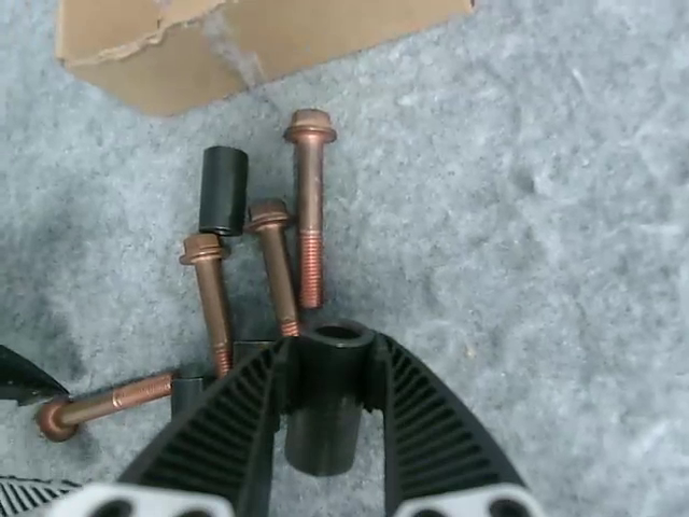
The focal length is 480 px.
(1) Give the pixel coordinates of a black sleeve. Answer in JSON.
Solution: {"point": [322, 420]}
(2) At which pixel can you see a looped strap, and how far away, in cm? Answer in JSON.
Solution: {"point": null, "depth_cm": null}
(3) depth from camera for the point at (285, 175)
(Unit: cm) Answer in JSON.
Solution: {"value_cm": 20.0}
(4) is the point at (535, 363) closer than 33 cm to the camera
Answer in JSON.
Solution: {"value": true}
